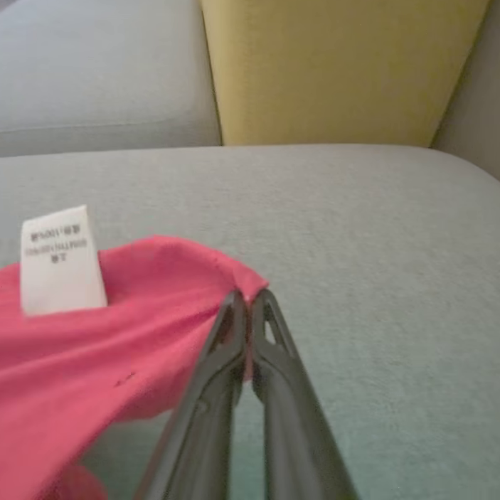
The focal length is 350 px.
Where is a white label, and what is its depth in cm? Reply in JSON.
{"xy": [59, 262], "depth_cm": 11.0}
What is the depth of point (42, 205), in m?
0.281
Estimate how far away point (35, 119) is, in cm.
48.0
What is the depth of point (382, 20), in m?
0.377
